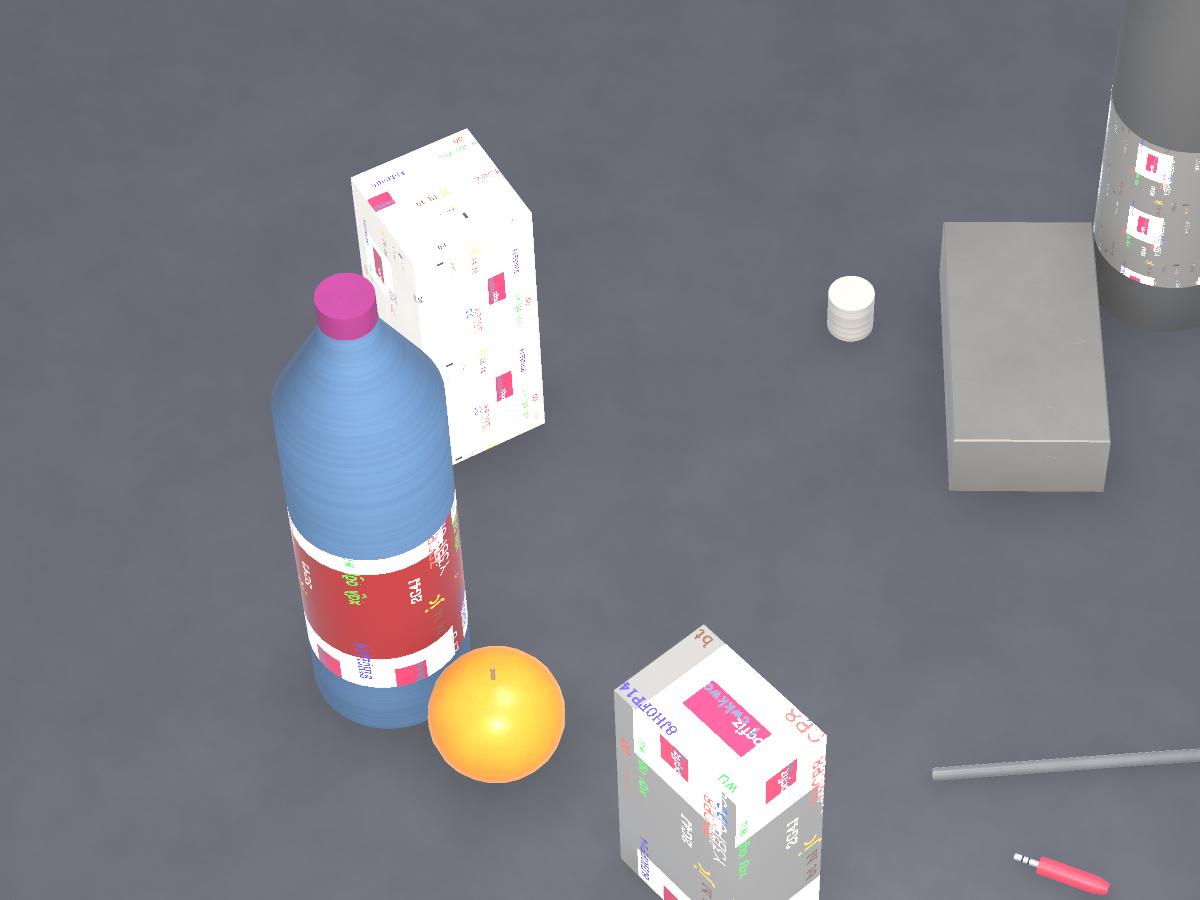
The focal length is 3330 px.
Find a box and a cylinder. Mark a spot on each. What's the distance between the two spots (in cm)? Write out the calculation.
Box: pixel (1023, 357), depth ≈ 192.3 cm
Cylinder: pixel (850, 308), depth ≈ 197.5 cm
Gap across the image ≈ 10.1 cm
Depth gap = 197.5 − 192.3 = 5.2 cm
Straight-line distance = √(gap across the image² + depth gap²) = √(10.1² + 5.2²) = 11.4 cm
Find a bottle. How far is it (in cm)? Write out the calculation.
Location: (371, 509)
Edge pixels: (288, 514), (454, 486)
Size in the image = √((454 − 288)² + (514 − 486)²) = 168 px
Physical size ≈ 8.7 cm
Distance from the camera = focal length × physical size / size in the image = 3330 × 8.7 / 168 = 172.4 cm
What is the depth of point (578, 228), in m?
2.059
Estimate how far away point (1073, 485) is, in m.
1.916
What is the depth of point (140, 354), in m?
2.005
